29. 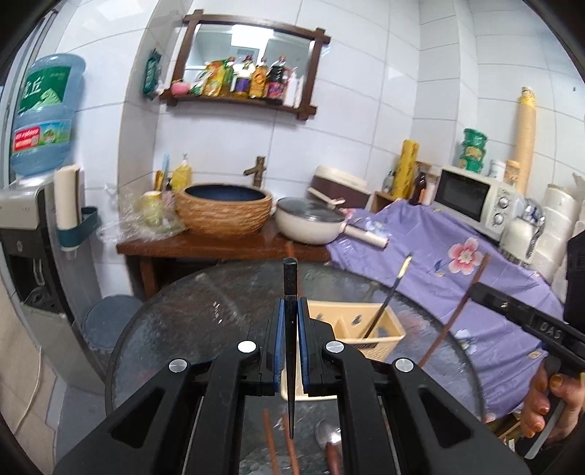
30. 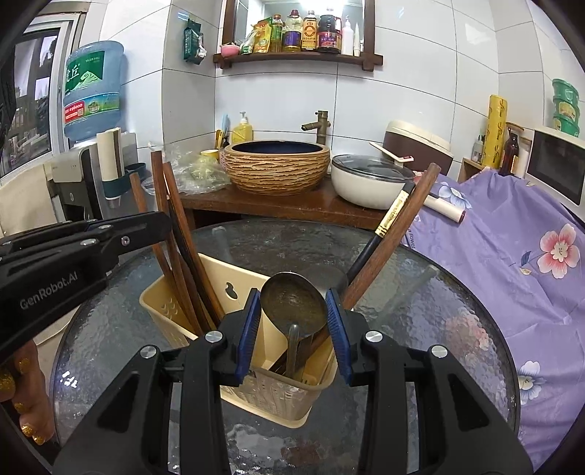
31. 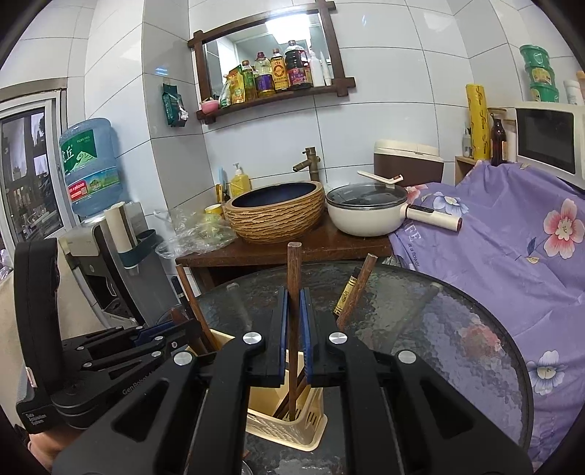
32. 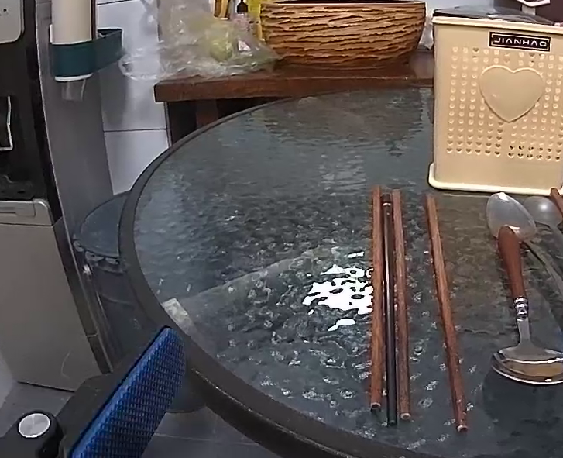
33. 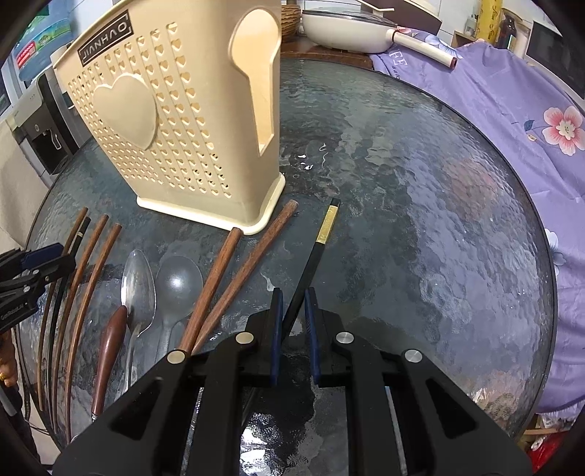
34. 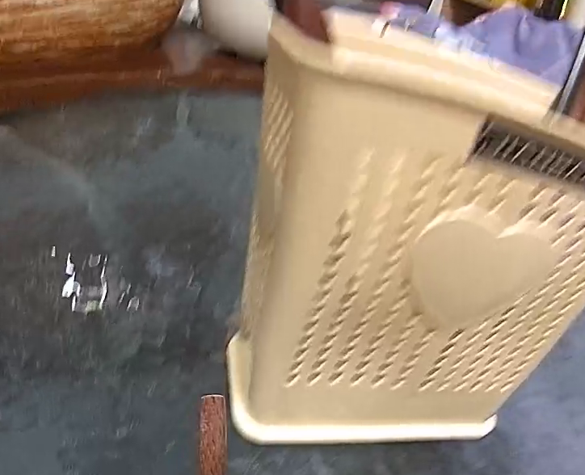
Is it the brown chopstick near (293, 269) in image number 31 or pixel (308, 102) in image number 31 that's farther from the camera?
The farther one is pixel (308, 102) in image number 31.
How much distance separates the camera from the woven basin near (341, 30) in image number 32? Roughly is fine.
Roughly 89 centimeters from the viewpoint.
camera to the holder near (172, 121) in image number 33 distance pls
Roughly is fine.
Somewhere near 9 centimeters.
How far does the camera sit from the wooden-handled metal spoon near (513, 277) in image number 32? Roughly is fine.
28 centimeters.
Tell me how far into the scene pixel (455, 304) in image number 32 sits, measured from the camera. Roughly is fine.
Approximately 28 centimeters.
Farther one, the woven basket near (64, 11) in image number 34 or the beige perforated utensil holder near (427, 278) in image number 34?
The woven basket is further away.
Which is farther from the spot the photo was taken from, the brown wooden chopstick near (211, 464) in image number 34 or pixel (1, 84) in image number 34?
Pixel (1, 84) in image number 34 lies farther out.
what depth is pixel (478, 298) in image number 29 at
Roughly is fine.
It's 14 centimeters away.
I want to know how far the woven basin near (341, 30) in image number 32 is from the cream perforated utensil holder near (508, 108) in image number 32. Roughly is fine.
Close to 60 centimeters.
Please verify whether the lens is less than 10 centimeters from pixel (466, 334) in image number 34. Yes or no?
No
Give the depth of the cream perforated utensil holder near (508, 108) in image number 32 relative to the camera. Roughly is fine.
Close to 37 centimeters.
